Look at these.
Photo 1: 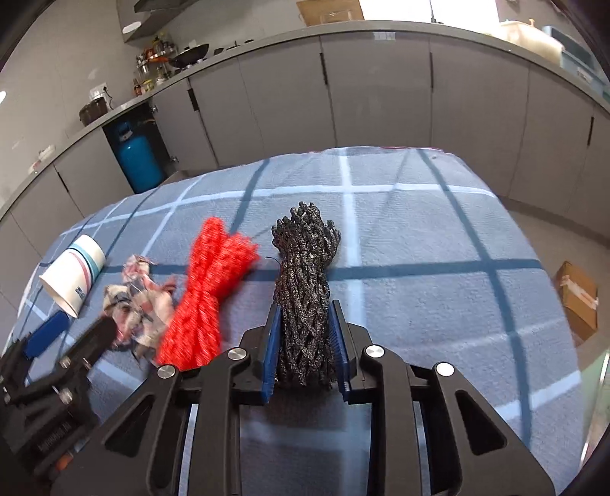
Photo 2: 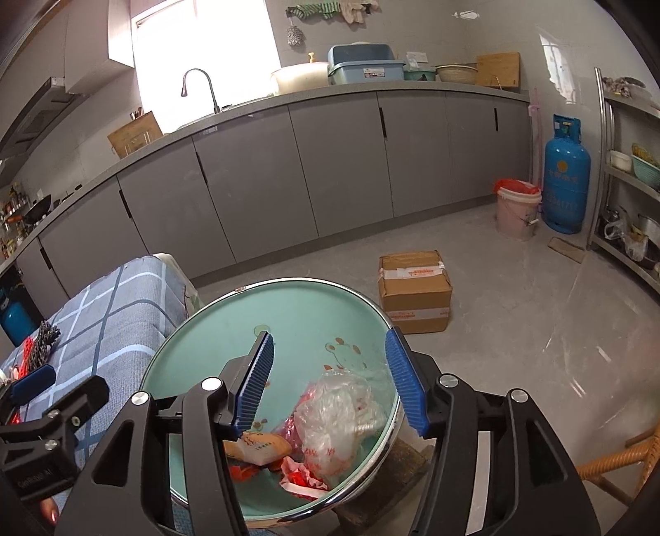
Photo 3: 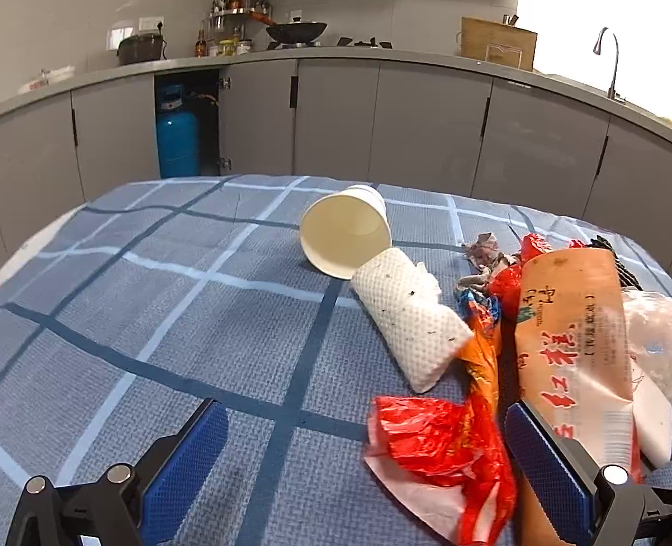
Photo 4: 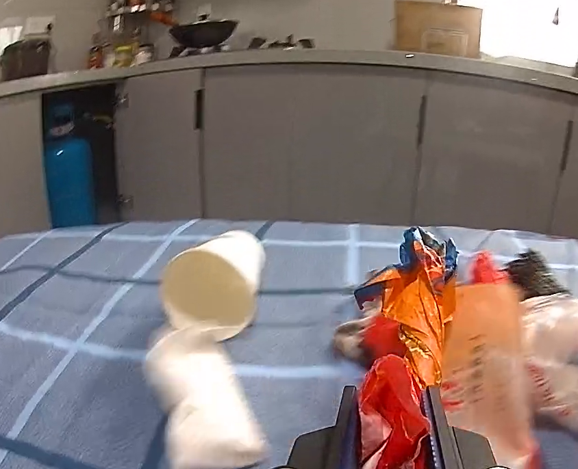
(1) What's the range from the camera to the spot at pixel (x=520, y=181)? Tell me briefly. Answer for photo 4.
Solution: I'd say 108.9 centimetres.
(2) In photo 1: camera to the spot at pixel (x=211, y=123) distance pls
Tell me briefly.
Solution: About 117.5 centimetres.
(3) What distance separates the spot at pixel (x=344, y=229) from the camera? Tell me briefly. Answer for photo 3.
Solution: Looks like 26.2 centimetres.
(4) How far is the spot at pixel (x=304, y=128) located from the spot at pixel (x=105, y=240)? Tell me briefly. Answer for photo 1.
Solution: Around 97.6 centimetres.
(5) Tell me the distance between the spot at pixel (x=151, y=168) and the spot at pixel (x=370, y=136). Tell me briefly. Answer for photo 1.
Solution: The distance is about 152.3 centimetres.
